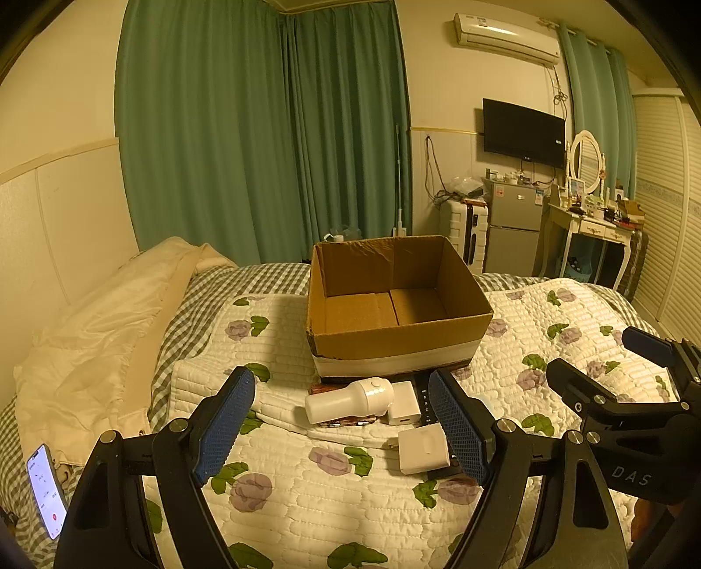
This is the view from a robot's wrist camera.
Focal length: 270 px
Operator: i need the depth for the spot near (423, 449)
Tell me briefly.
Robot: It's roughly 23.3 centimeters from the lens.
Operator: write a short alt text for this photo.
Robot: a bed with a floral quilt holding a cardboard box and some small white items, with black gripper jaws in the foreground.
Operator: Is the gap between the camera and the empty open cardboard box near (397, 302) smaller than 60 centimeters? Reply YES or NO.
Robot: YES
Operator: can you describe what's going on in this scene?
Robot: it's a bedroom seen from above a bed, with black gripper parts reaching in from the bottom and right. a cardboard box and a few white gadgets sit on a flowery quilt, and a phone lies off to the left. behind the bed are green curtains, a wall-mounted tv, a small fridge and a white dressing table.
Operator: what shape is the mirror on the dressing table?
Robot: it's oval.
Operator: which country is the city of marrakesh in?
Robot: morocco
